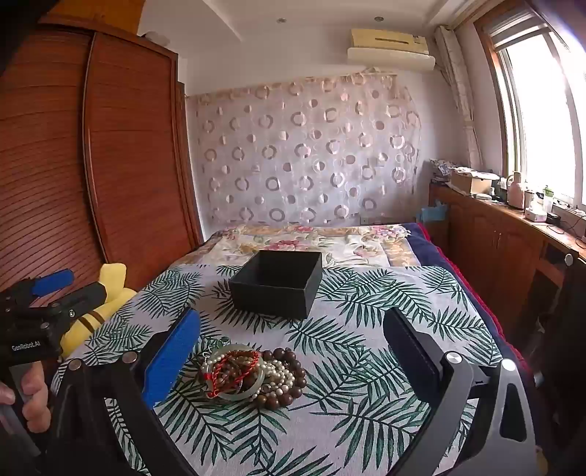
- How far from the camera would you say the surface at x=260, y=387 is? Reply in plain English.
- Seen from the camera, the surface at x=260, y=387 lies at a depth of 211 mm.
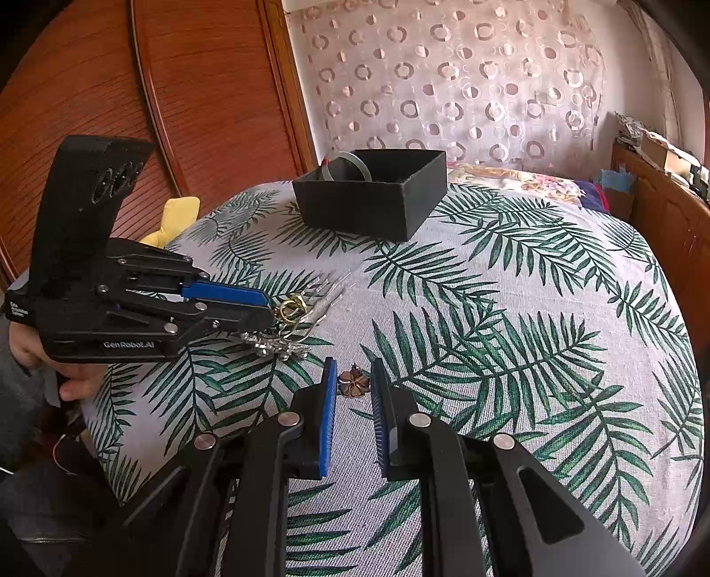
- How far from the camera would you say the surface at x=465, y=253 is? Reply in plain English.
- Seen from the camera, the surface at x=465, y=253 lies at a depth of 214 mm.
